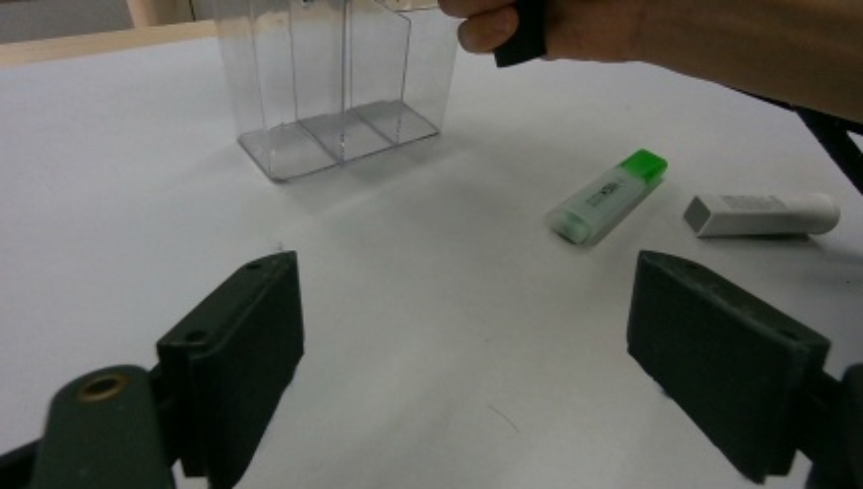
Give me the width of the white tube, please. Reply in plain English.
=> Maybe 2.4 centimetres.
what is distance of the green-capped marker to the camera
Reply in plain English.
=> 26.2 centimetres, roughly.
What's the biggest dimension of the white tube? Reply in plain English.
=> I'd say 9.5 centimetres.
